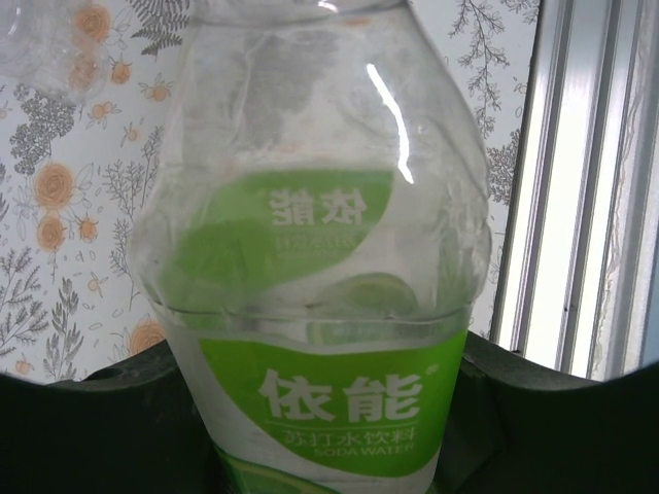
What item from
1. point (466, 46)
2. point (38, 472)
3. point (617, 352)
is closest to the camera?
point (38, 472)

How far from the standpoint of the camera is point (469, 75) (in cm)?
29.2

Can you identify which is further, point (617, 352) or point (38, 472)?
point (617, 352)

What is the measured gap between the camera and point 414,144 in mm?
281

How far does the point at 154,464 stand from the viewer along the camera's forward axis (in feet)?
0.199

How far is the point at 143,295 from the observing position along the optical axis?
0.333m

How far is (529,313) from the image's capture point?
27.6cm

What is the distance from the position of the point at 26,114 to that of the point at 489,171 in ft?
1.329

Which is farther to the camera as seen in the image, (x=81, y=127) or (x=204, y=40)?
(x=81, y=127)

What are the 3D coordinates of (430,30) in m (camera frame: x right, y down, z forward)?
(0.079, -0.162, 0.299)

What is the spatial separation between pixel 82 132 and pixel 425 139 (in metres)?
0.295

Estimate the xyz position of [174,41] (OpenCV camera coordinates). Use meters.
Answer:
(-0.128, -0.176, 0.340)

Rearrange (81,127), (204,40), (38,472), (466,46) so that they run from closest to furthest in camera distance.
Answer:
(38,472)
(466,46)
(204,40)
(81,127)

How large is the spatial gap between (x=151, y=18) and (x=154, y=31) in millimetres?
13

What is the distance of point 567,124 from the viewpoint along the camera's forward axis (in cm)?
27.7

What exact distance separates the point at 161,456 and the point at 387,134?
0.254m

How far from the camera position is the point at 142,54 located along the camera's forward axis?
13.61 inches

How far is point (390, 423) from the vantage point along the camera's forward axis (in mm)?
69

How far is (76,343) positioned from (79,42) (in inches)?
10.52

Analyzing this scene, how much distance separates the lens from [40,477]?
4.4cm

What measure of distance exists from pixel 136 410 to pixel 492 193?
277mm

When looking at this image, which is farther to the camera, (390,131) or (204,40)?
(204,40)

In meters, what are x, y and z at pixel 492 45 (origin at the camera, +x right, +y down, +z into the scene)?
(0.121, -0.146, 0.289)
